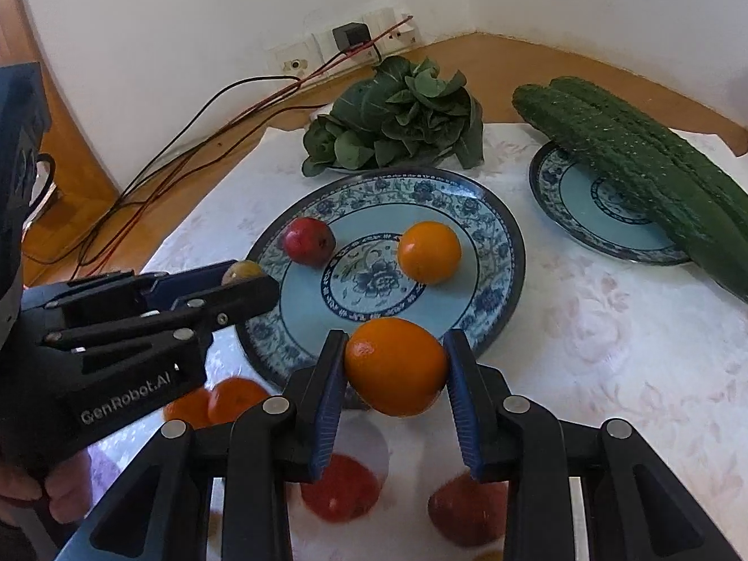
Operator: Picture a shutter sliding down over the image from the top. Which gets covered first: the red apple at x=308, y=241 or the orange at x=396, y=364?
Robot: the red apple
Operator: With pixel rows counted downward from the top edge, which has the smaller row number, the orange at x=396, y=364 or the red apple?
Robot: the red apple
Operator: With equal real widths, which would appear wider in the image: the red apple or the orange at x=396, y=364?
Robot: the orange
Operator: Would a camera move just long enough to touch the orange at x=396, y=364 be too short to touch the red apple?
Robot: yes
